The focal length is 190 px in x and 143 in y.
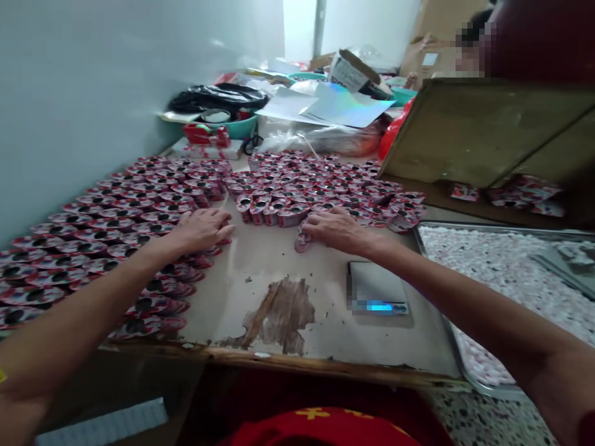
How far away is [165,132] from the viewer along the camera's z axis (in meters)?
0.694

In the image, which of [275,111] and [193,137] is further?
[275,111]

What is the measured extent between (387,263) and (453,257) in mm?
272

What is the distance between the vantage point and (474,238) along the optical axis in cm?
47.1

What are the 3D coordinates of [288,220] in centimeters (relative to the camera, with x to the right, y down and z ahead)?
(-2.1, -0.6, 47.7)

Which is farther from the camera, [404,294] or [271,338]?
[404,294]

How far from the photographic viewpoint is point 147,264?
11.47 inches

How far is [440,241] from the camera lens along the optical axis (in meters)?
0.470

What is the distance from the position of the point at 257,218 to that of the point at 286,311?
0.891 feet

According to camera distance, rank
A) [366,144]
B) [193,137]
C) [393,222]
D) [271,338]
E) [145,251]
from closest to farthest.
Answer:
[145,251] → [271,338] → [393,222] → [193,137] → [366,144]

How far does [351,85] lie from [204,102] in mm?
670

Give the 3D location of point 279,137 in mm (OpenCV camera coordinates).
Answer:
(-60, -398, 681)

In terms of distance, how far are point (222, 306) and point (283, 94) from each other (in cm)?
103.1

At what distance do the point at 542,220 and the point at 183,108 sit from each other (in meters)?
1.266

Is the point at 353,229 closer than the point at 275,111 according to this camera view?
Yes

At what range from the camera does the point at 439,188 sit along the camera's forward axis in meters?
0.632

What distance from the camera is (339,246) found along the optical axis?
33.7 centimetres

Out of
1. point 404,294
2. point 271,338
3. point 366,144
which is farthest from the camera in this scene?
point 366,144

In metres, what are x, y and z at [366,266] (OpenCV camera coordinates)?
(0.150, 0.128, 0.417)

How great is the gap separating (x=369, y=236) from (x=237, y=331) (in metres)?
0.320

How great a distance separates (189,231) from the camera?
1.179 feet

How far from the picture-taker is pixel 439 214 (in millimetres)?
553

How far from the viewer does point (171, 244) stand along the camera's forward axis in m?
0.316
